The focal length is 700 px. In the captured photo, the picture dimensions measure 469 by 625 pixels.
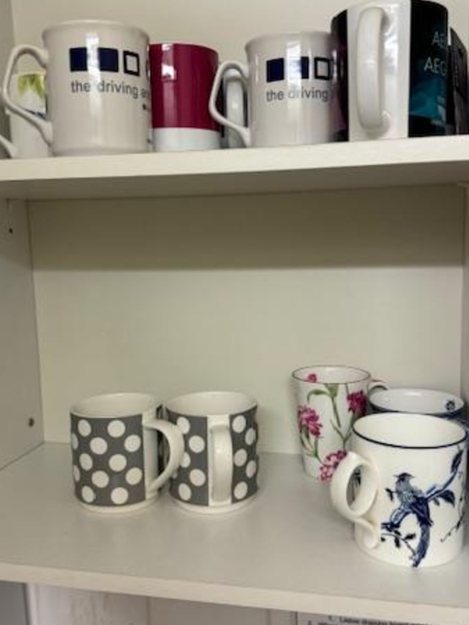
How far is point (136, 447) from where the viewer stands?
617 mm

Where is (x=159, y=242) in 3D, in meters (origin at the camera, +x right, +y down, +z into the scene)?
(-0.08, -0.08, 0.75)

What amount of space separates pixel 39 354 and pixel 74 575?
325 mm

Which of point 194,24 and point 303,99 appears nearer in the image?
point 303,99

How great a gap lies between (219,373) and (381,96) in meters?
0.37

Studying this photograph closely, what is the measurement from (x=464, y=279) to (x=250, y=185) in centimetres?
23

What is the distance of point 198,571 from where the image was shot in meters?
0.53

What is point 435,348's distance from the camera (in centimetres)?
70

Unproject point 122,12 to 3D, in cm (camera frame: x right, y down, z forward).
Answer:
(-12, -31, 74)

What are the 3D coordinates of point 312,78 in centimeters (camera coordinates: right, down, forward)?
(6, -18, 53)

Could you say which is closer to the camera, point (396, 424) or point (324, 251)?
point (396, 424)

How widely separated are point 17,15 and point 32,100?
0.57 ft

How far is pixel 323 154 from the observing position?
1.55ft

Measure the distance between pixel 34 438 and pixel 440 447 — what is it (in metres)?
0.48

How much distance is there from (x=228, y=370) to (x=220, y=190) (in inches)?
7.6

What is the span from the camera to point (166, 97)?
58 cm

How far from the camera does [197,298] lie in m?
0.75

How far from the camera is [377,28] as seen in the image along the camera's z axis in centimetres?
46

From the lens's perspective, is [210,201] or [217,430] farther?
[210,201]

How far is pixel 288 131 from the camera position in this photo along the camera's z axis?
54 cm

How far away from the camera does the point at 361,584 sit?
0.50 metres
